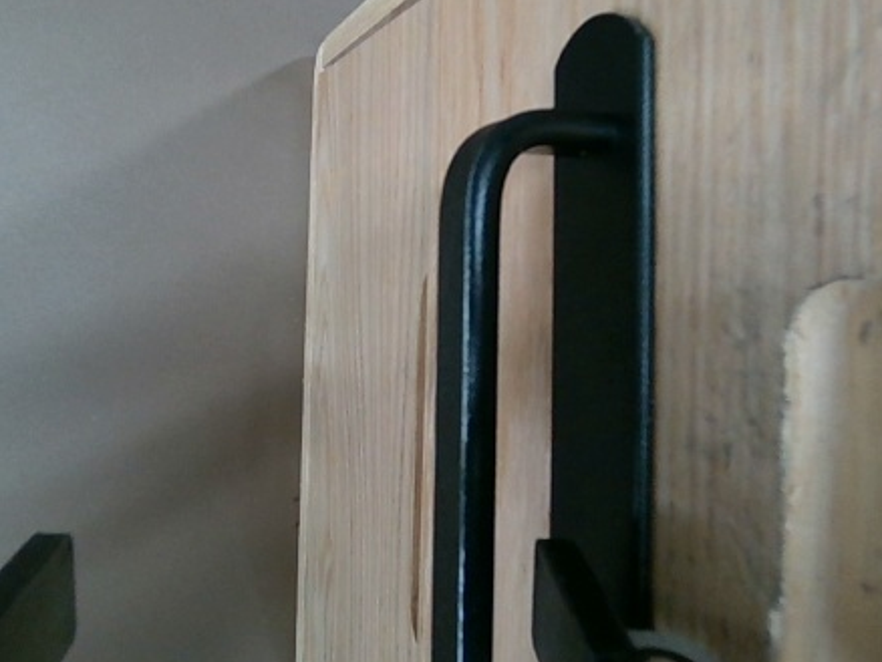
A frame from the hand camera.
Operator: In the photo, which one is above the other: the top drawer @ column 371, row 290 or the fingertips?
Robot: the top drawer @ column 371, row 290
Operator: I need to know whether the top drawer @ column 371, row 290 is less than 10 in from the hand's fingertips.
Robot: yes
